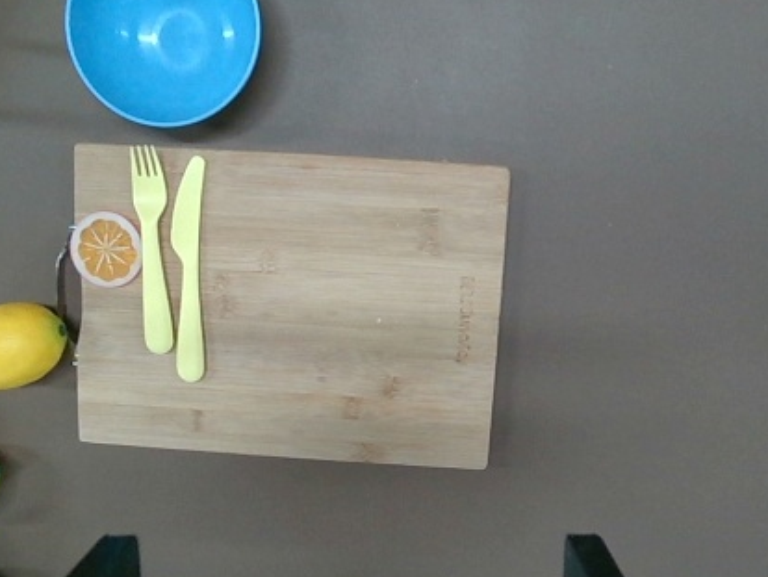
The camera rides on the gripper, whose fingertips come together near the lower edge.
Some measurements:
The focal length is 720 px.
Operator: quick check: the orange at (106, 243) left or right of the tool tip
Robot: Left.
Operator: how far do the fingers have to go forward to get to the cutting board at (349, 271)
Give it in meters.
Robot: Roughly 0.387 meters.
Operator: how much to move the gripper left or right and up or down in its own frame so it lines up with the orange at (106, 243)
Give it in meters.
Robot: Left by 0.213 meters and up by 0.055 meters.
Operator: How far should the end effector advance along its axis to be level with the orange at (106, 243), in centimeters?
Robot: Roughly 38.8 centimeters.
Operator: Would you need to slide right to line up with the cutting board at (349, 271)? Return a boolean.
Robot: False
